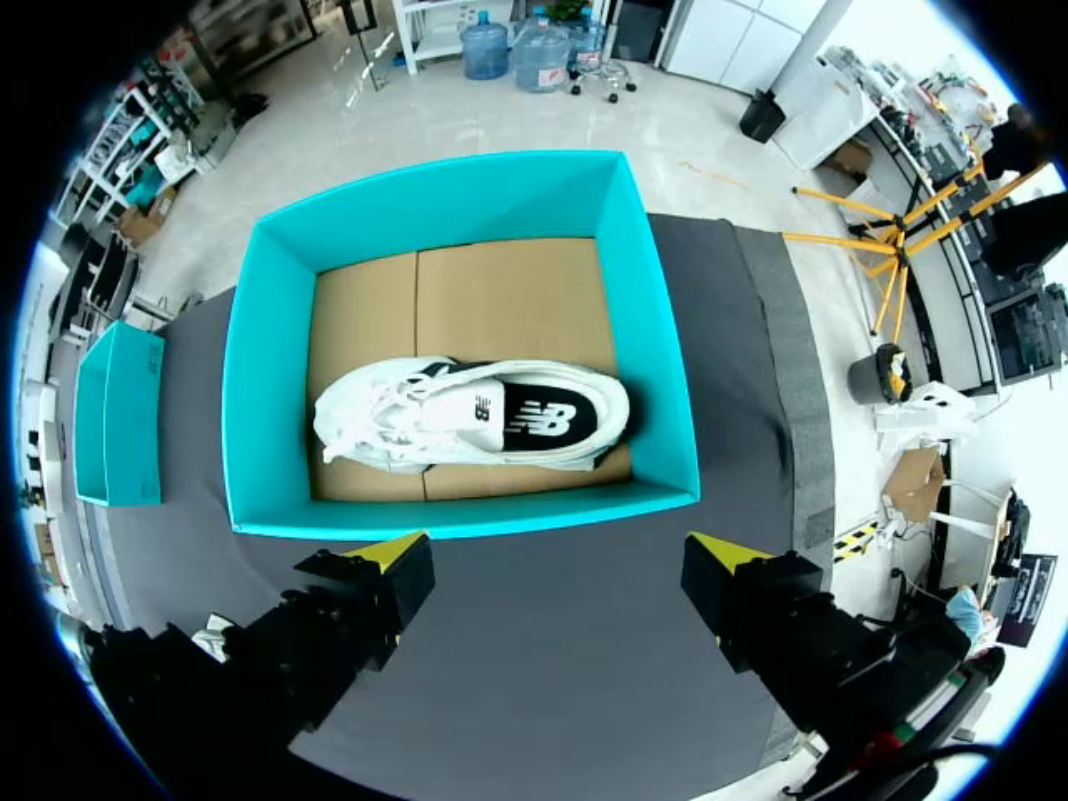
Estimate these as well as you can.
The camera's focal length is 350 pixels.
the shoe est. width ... 75 mm
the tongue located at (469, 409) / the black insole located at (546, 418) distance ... 73 mm
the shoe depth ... 255 mm
